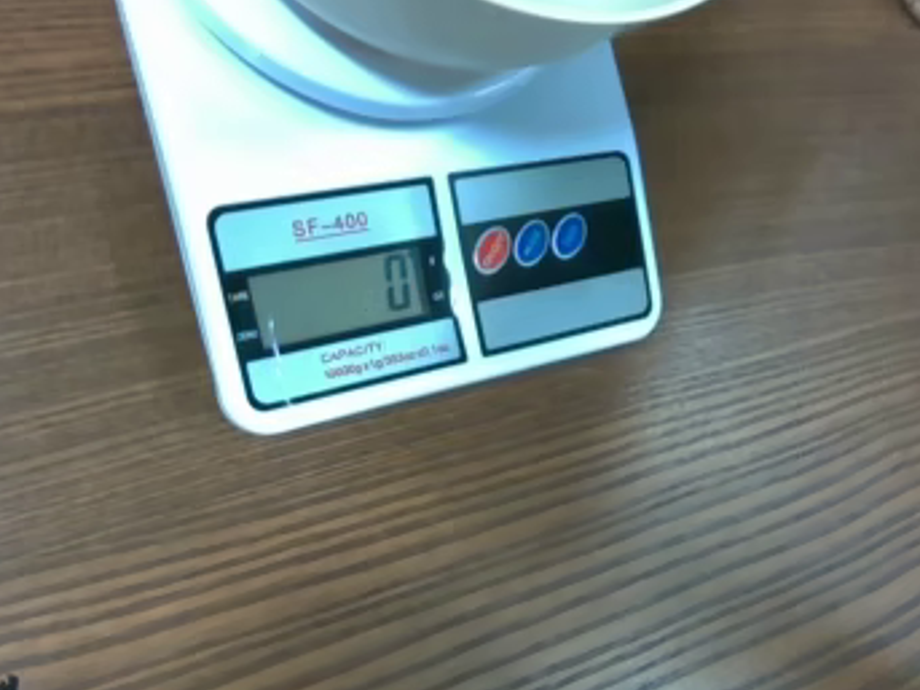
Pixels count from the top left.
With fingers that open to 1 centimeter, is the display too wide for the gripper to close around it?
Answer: Yes
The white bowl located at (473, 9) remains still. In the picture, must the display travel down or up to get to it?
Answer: Up
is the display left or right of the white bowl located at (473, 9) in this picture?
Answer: Left
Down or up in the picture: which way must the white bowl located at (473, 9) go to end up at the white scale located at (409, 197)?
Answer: Down
